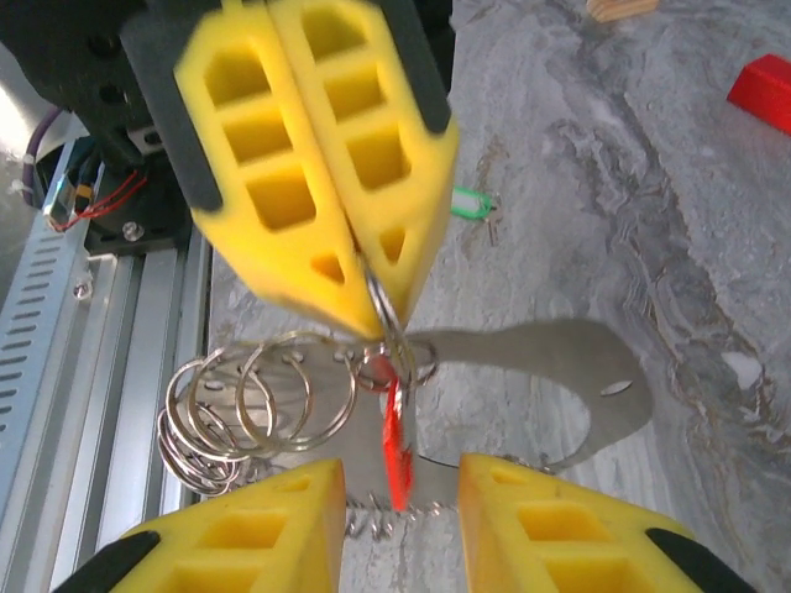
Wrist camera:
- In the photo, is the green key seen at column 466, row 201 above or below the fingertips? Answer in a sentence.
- In the photo, the green key seen at column 466, row 201 is above the fingertips.
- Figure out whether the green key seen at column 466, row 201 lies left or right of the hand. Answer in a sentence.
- In the photo, the green key seen at column 466, row 201 is found to the right of the gripper.
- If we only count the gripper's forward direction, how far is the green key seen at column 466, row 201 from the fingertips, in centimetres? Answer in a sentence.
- The approach depth from the fingertips to the green key seen at column 466, row 201 is about 26.0 centimetres.
